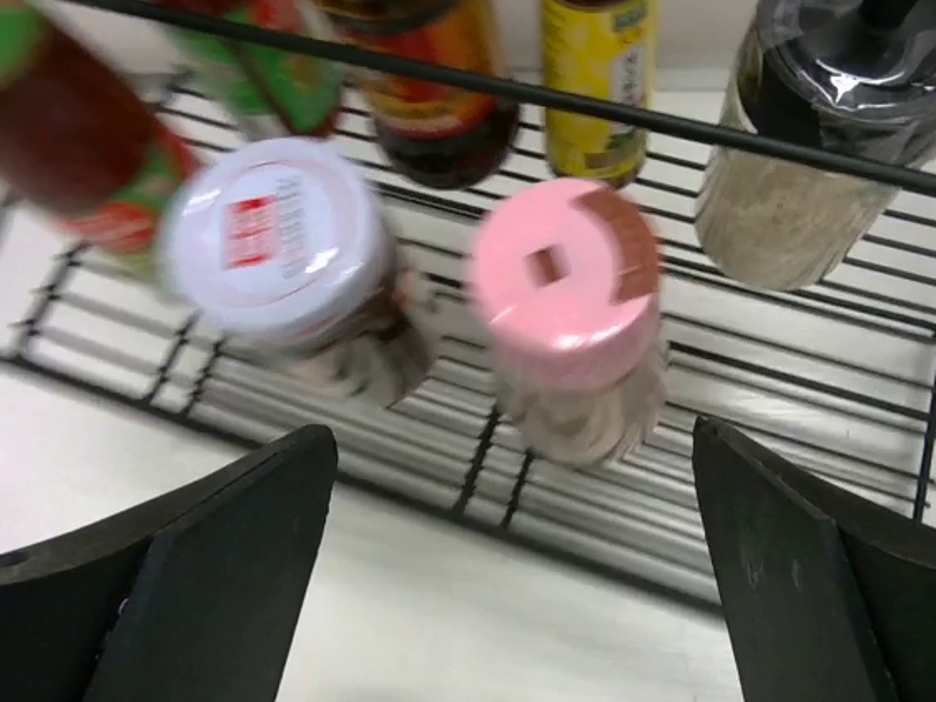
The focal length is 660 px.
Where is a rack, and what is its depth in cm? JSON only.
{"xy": [903, 378], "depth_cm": 39.2}
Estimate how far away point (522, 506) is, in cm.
38.4
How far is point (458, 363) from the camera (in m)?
0.415
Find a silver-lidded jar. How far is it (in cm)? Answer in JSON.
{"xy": [278, 242], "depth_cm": 18.2}
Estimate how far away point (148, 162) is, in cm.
20.7
